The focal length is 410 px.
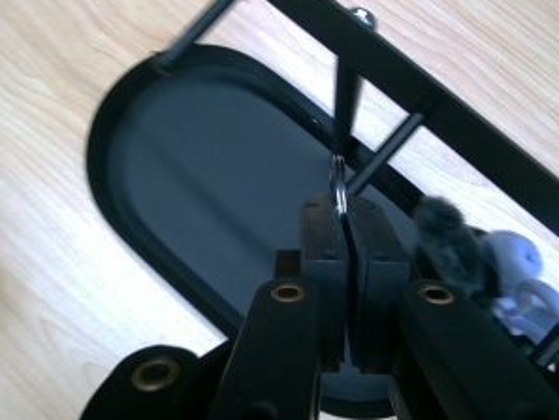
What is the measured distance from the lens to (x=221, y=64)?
1.033ft

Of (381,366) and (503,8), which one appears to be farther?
(503,8)

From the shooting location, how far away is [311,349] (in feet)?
0.196

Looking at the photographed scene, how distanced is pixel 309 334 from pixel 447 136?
81 millimetres

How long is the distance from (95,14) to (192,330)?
25.9 centimetres

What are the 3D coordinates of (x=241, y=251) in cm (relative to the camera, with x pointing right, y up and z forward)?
(-2.7, -3.0, 29.8)

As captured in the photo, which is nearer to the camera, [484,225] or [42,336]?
[484,225]

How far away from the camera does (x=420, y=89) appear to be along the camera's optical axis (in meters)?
0.108

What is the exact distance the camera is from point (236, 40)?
0.319 metres

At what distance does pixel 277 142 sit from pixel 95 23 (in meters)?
0.176

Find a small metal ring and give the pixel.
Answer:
[335,189]

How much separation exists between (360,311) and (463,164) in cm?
24.9

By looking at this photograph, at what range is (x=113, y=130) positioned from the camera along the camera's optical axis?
1.039 feet

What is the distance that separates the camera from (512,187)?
112 millimetres

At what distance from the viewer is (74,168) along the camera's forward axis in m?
0.322

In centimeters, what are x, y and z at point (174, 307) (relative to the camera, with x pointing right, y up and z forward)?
(-7.6, -7.1, 29.9)

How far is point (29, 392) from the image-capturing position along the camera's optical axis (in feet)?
0.990

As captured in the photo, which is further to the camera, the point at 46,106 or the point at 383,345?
the point at 46,106
